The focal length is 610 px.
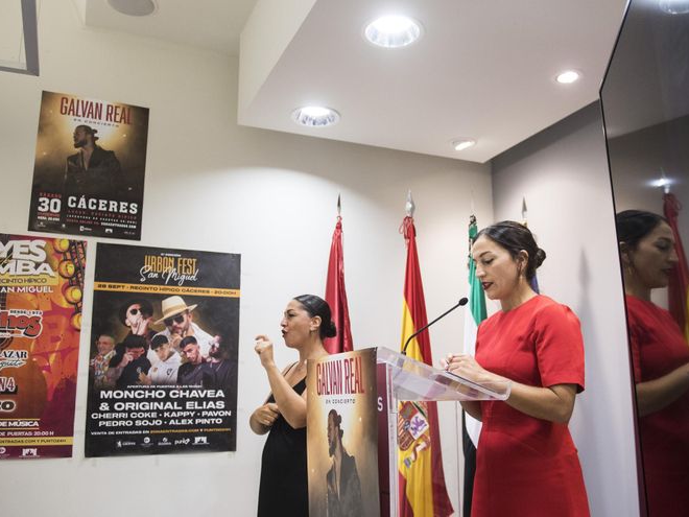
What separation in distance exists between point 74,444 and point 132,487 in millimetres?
301

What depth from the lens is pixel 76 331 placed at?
2736 millimetres

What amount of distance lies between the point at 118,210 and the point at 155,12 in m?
0.94

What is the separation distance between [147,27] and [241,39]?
446 mm

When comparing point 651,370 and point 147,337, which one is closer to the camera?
point 651,370

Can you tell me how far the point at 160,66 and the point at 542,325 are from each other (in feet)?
7.95

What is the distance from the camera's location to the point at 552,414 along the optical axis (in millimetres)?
1437

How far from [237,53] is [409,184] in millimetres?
1151

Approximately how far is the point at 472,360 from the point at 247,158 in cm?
204

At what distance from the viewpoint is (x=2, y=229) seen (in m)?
2.72

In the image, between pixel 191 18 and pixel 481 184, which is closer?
pixel 191 18

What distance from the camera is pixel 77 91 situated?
9.74 ft

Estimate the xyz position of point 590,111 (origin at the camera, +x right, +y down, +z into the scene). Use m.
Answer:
(1.16, -0.69, 2.82)

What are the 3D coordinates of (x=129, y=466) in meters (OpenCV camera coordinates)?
(-0.92, 0.89, 2.70)

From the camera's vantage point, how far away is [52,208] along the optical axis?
2.81 meters

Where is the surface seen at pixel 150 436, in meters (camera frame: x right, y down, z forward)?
(-0.84, 0.78, 2.74)

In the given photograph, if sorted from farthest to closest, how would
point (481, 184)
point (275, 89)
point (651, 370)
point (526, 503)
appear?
point (481, 184) → point (275, 89) → point (526, 503) → point (651, 370)

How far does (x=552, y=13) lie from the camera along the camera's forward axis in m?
2.01

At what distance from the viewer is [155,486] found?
8.93 ft

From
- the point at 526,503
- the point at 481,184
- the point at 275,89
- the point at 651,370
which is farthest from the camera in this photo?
the point at 481,184

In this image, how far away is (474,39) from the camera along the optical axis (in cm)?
219

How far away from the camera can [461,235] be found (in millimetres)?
3493

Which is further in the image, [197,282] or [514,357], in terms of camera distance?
[197,282]
